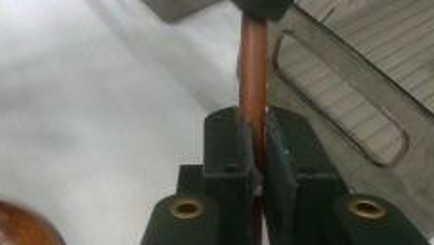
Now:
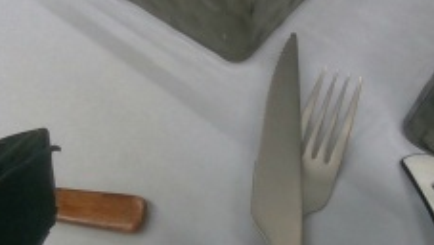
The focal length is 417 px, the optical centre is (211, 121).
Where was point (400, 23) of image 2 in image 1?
out of view
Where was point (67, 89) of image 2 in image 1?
hidden
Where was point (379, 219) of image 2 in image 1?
out of view
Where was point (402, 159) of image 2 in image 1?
out of view
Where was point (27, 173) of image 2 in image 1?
on the gripper
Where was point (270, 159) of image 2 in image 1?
out of view
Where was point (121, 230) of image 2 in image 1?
out of view
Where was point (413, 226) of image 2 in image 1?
out of view
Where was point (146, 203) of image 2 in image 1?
out of view
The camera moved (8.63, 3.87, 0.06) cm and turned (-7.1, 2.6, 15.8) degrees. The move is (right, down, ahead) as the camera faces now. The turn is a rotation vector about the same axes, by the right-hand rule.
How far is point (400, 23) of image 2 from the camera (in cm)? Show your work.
Same point in image 1: out of view, so can't triangulate
Depth ≈ 22.7 cm
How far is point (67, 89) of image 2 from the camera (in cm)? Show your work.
Same point in image 1: hidden, so can't triangulate
Depth ≈ 21.6 cm
